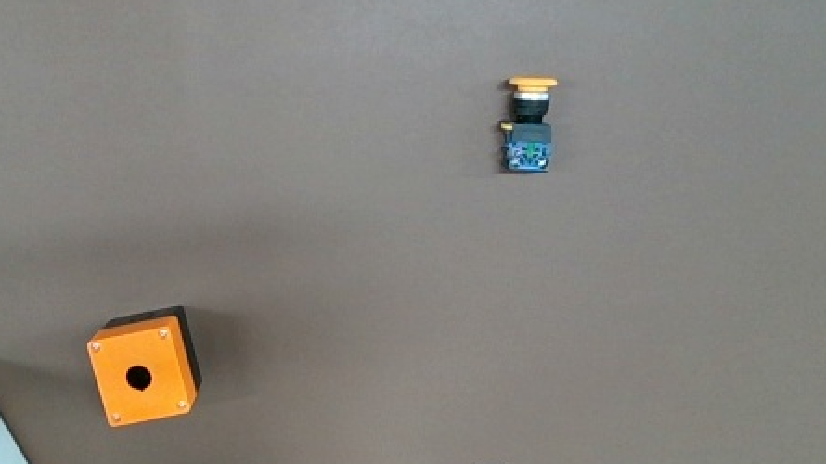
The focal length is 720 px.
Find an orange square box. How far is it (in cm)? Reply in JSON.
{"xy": [143, 355], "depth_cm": 59.2}
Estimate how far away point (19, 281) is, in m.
0.647
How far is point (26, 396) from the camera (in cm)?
66.5
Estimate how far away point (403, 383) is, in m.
0.656
